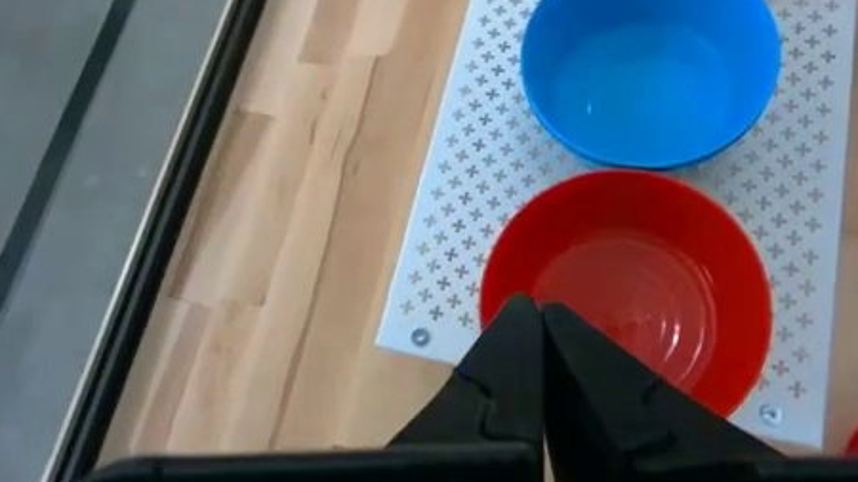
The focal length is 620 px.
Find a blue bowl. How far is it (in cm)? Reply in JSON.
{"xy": [651, 42], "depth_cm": 33.3}
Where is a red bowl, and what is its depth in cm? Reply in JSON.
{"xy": [622, 244], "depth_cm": 29.2}
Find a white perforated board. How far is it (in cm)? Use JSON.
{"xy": [494, 159], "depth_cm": 34.2}
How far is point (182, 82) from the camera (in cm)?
165.2
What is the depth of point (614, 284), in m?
0.29
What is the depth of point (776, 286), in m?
0.30
